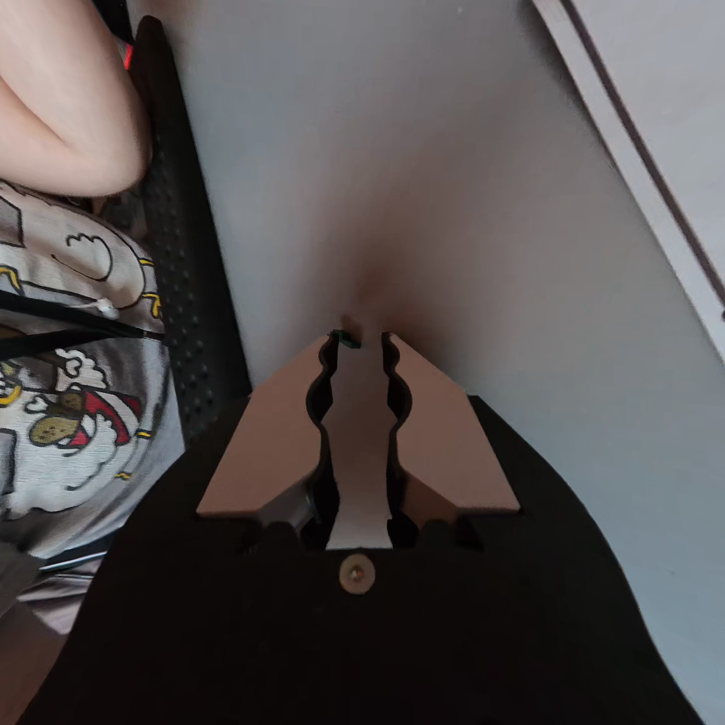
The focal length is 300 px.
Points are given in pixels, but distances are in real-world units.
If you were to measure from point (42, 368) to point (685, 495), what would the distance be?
1.280 ft

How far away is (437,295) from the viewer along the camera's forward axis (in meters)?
0.141

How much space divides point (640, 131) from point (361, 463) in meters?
0.174

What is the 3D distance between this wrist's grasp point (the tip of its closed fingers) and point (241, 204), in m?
0.172

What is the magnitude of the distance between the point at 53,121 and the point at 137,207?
4.12 inches

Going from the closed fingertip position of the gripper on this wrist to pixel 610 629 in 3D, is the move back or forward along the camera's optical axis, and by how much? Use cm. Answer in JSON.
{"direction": "back", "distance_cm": 10.6}

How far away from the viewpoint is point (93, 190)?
0.982ft

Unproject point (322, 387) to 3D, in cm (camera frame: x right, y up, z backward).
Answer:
(-1.4, -0.9, -10.2)

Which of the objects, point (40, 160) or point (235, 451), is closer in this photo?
point (235, 451)

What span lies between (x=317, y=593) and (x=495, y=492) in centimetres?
4.2

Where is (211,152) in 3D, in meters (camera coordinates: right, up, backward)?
(-0.134, 0.186, -0.269)

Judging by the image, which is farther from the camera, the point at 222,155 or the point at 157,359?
the point at 157,359

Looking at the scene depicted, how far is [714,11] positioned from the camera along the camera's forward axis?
84mm

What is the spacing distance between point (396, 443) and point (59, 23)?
0.351 metres

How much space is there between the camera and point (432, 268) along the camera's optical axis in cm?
14.2

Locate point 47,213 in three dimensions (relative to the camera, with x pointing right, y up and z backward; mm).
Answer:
(-296, 139, -285)

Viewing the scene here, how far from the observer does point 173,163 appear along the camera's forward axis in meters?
0.275

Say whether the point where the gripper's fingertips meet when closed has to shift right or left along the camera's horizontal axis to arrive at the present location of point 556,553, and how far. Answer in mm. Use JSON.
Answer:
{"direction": "right", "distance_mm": 38}

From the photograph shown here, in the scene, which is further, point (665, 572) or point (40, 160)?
point (40, 160)

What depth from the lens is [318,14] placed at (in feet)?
0.596

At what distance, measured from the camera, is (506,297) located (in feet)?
0.402

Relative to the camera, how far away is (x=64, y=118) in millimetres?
241

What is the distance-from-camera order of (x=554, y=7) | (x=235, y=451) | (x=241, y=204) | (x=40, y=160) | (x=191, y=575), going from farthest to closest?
(x=40, y=160), (x=241, y=204), (x=554, y=7), (x=235, y=451), (x=191, y=575)

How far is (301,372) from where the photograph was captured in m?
0.106

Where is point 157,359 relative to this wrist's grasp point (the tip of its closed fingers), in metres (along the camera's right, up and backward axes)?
(-0.210, -0.010, -0.161)

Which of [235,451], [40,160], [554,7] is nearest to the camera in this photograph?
[235,451]

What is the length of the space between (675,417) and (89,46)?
1.323ft
